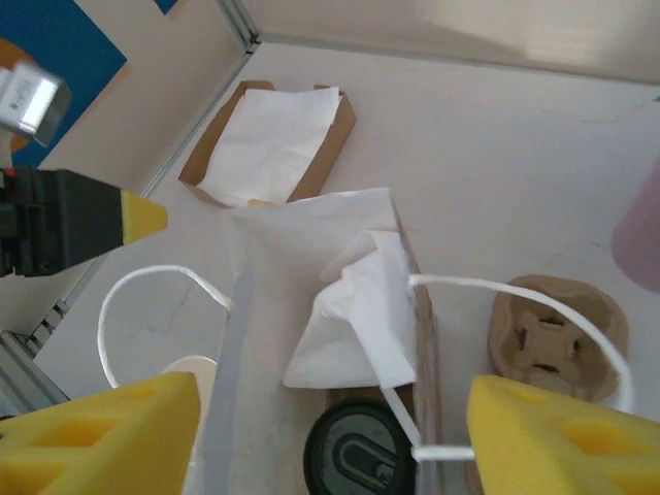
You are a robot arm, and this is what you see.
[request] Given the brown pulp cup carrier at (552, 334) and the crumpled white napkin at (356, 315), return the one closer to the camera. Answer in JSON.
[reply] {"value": "crumpled white napkin"}
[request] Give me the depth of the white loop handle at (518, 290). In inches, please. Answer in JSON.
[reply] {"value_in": 14.2}
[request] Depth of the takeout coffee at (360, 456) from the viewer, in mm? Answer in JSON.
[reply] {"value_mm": 292}
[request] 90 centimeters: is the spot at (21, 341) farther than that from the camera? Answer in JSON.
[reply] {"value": false}
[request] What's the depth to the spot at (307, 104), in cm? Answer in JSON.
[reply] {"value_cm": 62.3}
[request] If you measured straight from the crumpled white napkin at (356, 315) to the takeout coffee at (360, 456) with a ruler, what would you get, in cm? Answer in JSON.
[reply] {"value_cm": 10.5}
